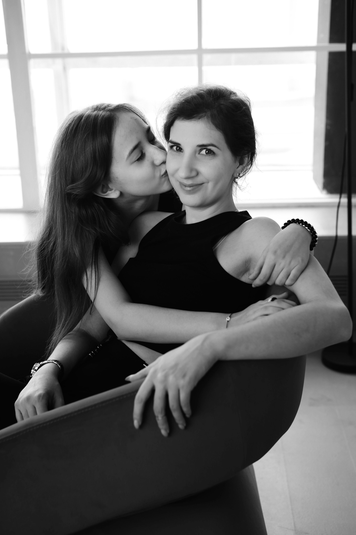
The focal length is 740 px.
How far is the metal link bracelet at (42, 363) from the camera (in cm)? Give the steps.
Opposite edges: (31, 368), (64, 371)
Actual span ≈ 5.9 cm
Span in pixels = √((64 - 31)² + (371 - 368)²) = 33 px
Depth = focal length · actual span / span in pixels = 740 · 5.9 / 33 = 132.3 cm
